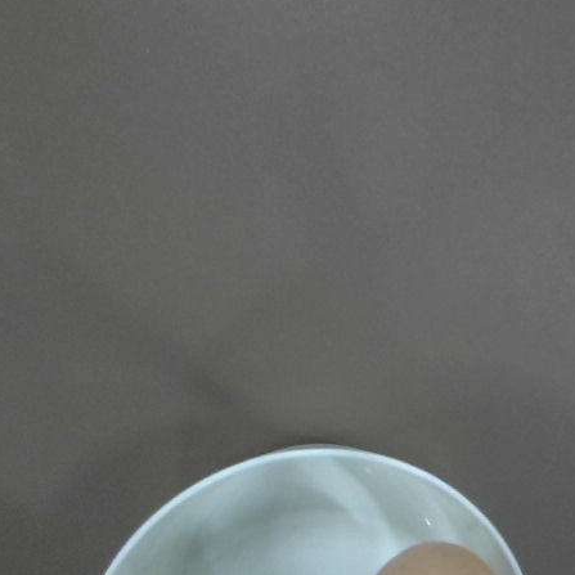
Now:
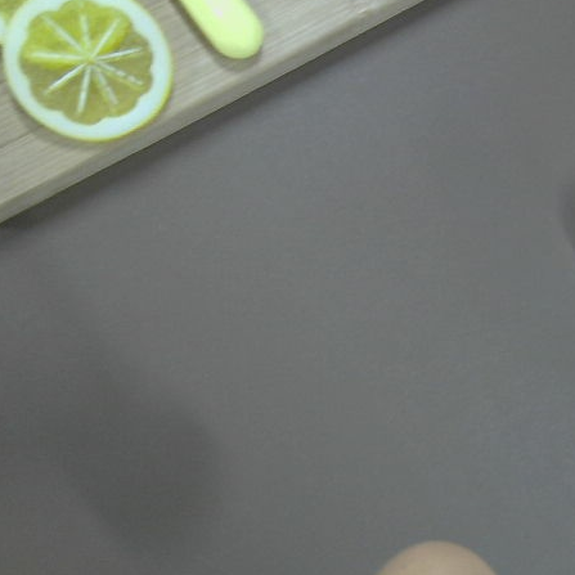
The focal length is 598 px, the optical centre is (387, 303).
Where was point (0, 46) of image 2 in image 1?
out of view
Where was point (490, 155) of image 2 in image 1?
out of view
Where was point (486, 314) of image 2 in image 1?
out of view
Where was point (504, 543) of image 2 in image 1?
out of view
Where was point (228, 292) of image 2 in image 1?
out of view
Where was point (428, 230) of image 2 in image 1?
out of view
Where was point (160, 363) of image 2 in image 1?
out of view
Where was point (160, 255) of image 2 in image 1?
out of view
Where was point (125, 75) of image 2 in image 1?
out of view
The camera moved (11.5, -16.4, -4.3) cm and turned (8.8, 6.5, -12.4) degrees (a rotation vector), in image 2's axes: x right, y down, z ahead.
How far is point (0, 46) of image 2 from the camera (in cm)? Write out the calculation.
Same point in image 1: out of view, so can't triangulate
Depth: about 23.0 cm
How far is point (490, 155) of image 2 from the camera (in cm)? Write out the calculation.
Same point in image 1: out of view, so can't triangulate
Depth: about 30.0 cm
